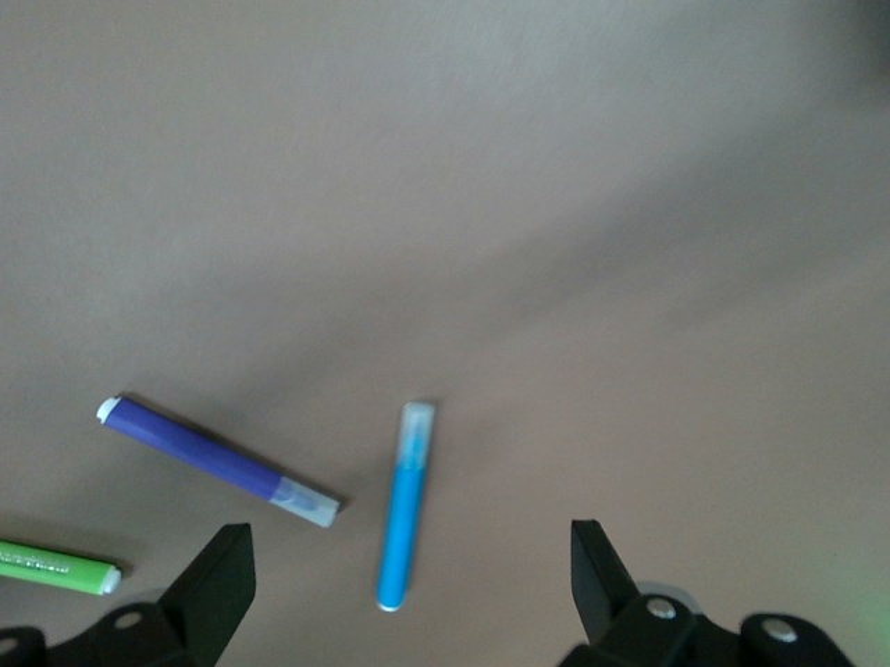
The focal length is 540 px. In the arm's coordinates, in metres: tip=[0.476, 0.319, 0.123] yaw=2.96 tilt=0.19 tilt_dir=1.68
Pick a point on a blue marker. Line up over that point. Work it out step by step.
Blue marker: at (415, 431)
Spot straight below the gripper: (411, 377)
Gap right in the image ~ 0.001 m
Gap up in the image ~ -0.028 m
Image right, in the arm's axes = (cos(yaw), sin(yaw)) = (cos(2.96), sin(2.96)) = (-0.984, 0.181)
Image up, in the arm's axes = (-sin(yaw), cos(yaw)) = (-0.181, -0.984)
Move = gap right * image right + gap up * image up = 0.001 * (-0.984, 0.181) + (-0.028) * (-0.181, -0.984) = (0.004, 0.028) m
Goal = tip + move = (0.476, 0.319) + (0.004, 0.028) = (0.480, 0.347) m
Distance to move = sqrt(0.004**2 + 0.028**2) = 0.028 m
Already lined up (within 0.02 m)? 0.028 >= 0.02, so no
